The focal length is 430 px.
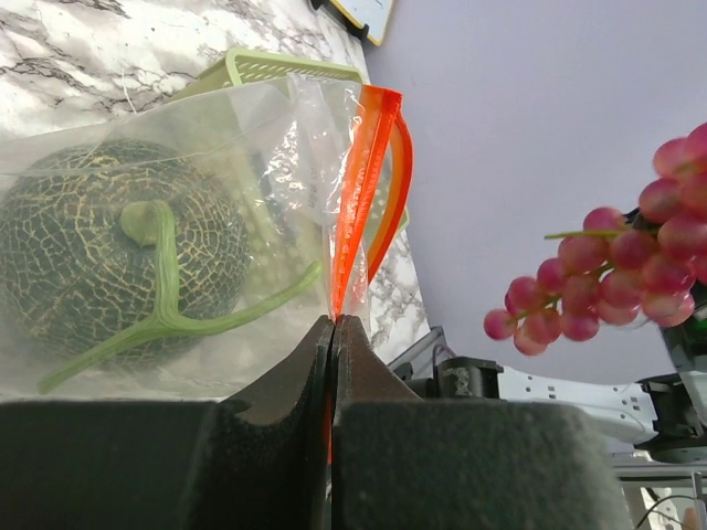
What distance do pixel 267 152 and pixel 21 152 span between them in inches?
7.02

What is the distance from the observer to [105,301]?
0.16 m

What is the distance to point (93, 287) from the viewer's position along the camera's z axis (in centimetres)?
16.1

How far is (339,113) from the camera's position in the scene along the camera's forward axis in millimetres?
148

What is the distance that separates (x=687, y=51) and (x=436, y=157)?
0.41 metres

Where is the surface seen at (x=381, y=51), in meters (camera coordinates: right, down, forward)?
(0.048, -0.441, 0.864)

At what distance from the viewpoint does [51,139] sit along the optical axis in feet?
0.85

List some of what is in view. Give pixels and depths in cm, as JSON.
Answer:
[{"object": "orange zipper", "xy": [365, 188], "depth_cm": 14.3}, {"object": "melon", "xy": [112, 260], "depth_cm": 16.3}]

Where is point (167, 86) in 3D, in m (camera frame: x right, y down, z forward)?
(-0.159, -0.154, 0.358)

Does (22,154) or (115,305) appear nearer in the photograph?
(115,305)

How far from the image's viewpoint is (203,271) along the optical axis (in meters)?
0.16

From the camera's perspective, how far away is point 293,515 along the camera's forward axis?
6.3 cm

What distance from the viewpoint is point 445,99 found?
818 millimetres

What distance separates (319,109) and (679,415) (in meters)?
0.57

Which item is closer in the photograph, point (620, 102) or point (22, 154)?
point (22, 154)

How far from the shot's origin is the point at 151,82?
344 mm

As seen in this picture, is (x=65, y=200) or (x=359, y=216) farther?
(x=65, y=200)

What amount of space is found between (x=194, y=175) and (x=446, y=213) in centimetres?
70.3
